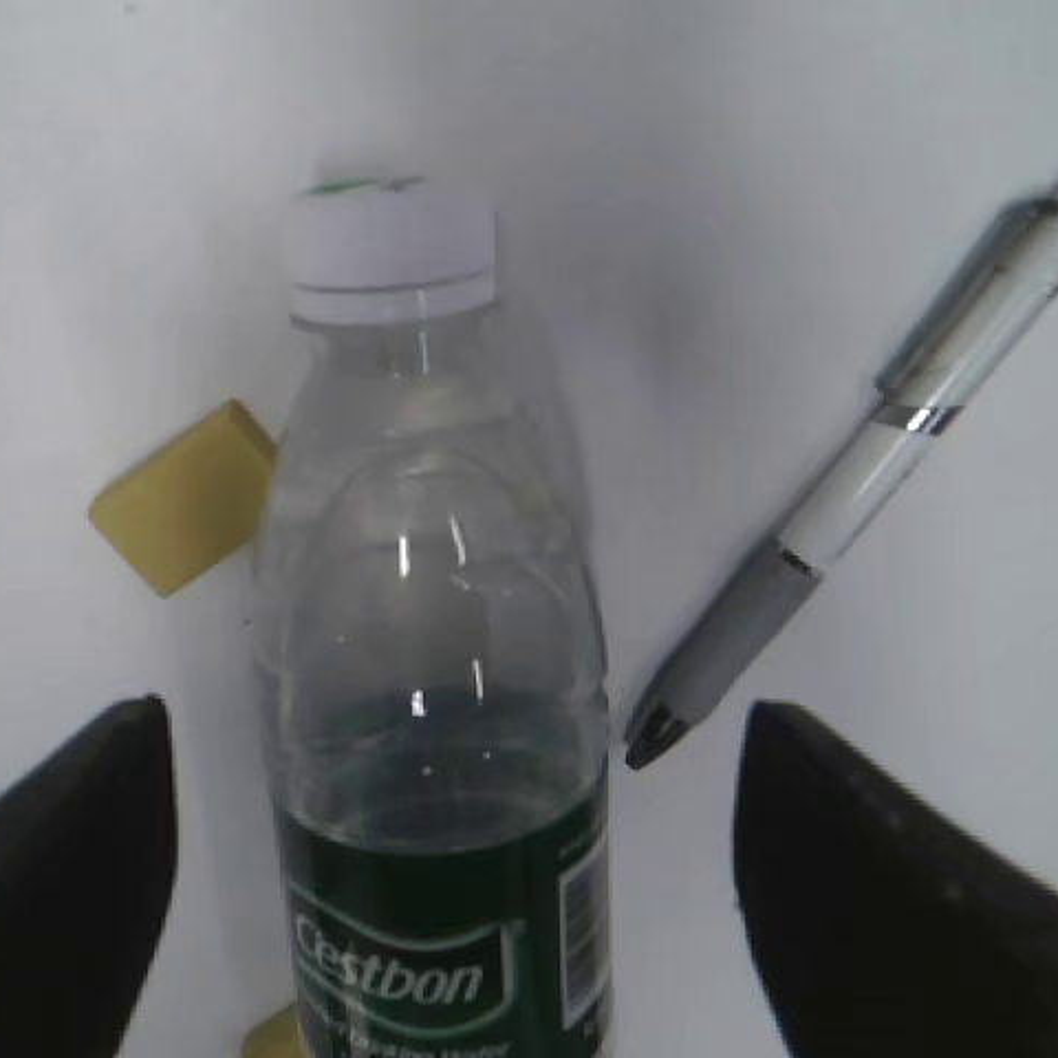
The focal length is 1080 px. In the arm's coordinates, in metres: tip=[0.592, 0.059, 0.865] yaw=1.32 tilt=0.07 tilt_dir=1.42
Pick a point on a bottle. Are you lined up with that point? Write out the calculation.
Bottle: at (433, 655)
Going straight down, the gripper lands at: (426, 605)
Error right in the image: about 0.001 m
Error up in the image: about -0.006 m
Image right, in the arm's axes = (cos(yaw), sin(yaw)) = (cos(1.32), sin(1.32)) = (0.248, 0.969)
Image up, in the arm's axes = (-sin(yaw), cos(yaw)) = (-0.969, 0.248)
Move = error right * image right + error up * image up = 0.001 * (0.248, 0.969) + (-0.006) * (-0.969, 0.248) = (0.006, -0.001) m
Goal = tip + move = (0.592, 0.059) + (0.006, -0.001) = (0.598, 0.058) m
Length of the move = sqrt(0.006^2 + (-0.001)^2) = 0.006 m
Lined up (within 0.02 m)? 0.006 < 0.02, so yes
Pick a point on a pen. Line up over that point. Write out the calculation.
Pen: at (1039, 241)
Going straight down, the gripper lands at: (426, 605)
Error right in the image: about 0.108 m
Error up in the image: about 0.046 m
Image right, in the arm's axes = (cos(yaw), sin(yaw)) = (cos(1.32), sin(1.32)) = (0.248, 0.969)
Image up, in the arm's axes = (-sin(yaw), cos(yaw)) = (-0.969, 0.248)
Move = error right * image right + error up * image up = 0.108 * (0.248, 0.969) + 0.046 * (-0.969, 0.248) = (-0.018, 0.116) m
Goal = tip + move = (0.592, 0.059) + (-0.018, 0.116) = (0.574, 0.175) m
Length of the move = sqrt((-0.018)^2 + 0.116^2) = 0.117 m
Already lined up (within 0.02 m)? 0.117 >= 0.02, so no
